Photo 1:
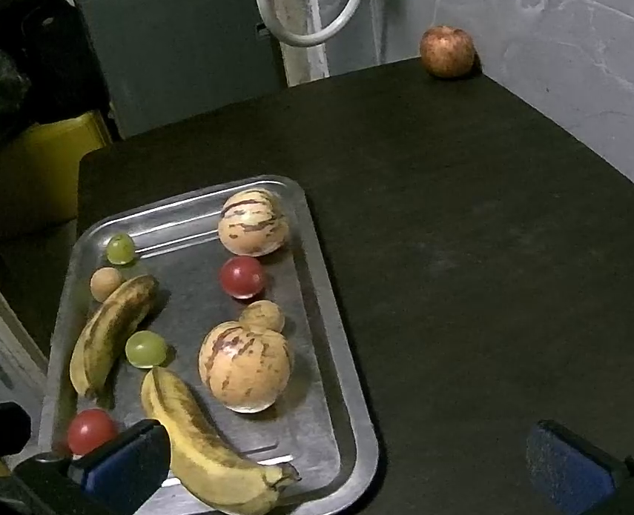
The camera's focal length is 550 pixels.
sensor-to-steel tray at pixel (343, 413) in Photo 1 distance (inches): 12.1
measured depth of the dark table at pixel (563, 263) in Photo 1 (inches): 14.9
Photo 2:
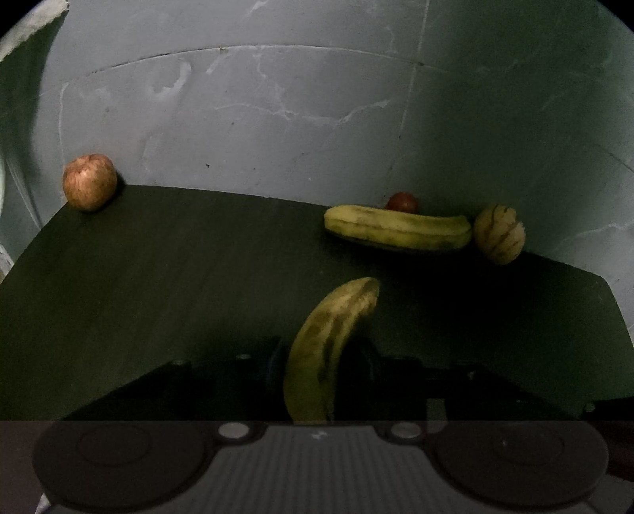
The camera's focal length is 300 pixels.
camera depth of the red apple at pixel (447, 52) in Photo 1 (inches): 23.1
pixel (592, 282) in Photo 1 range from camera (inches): 14.2
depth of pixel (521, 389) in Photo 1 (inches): 12.2
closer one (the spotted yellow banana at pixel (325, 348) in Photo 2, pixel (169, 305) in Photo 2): spotted yellow banana at pixel (325, 348) in Photo 2
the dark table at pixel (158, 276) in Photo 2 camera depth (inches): 7.8
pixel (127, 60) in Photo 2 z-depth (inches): 6.7
